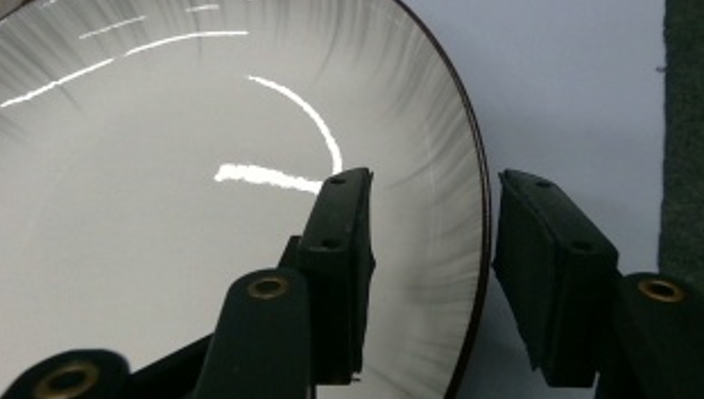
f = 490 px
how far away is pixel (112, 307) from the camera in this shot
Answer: 154 millimetres
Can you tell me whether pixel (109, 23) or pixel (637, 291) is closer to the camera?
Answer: pixel (637, 291)
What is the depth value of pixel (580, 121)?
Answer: 138 millimetres
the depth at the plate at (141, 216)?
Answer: 163 millimetres
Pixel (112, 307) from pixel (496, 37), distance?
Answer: 146 millimetres
